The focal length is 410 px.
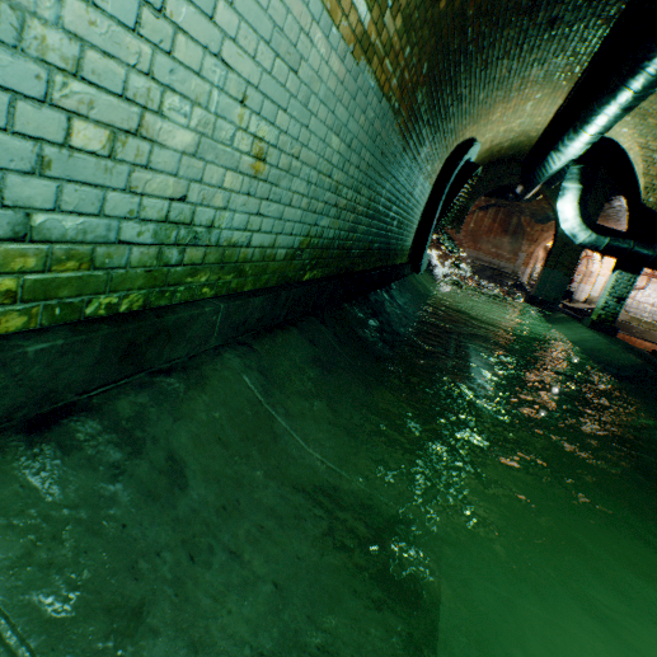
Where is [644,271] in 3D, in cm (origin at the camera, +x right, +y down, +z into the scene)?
(2028, -375, 2612)

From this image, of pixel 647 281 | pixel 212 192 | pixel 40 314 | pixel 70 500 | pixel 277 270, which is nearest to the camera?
pixel 70 500

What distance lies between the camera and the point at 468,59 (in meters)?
5.05

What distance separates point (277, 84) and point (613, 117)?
6.50m

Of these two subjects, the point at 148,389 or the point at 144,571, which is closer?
the point at 144,571

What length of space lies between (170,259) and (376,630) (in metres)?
1.53

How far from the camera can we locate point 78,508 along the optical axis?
1133 mm

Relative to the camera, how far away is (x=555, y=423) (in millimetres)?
4149

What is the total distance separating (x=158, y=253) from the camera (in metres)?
1.61

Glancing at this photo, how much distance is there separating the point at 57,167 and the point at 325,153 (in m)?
1.96

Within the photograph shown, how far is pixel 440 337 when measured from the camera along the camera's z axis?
5610 mm

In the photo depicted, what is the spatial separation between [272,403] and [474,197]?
14885 mm

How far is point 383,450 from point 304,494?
0.73 metres

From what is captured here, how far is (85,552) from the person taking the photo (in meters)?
1.08

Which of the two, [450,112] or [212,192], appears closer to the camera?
[212,192]

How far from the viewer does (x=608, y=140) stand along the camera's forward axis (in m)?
9.20

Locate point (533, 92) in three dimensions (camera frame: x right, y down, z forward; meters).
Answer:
(4.00, -4.64, 7.72)

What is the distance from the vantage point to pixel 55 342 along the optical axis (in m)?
1.21

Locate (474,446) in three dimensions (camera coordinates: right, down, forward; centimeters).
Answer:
(108, 87, 310)

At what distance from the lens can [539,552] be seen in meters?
2.18

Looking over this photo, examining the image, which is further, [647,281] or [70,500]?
[647,281]

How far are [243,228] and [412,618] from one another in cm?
182

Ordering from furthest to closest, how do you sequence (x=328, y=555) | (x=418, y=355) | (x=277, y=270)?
(x=418, y=355) > (x=277, y=270) > (x=328, y=555)
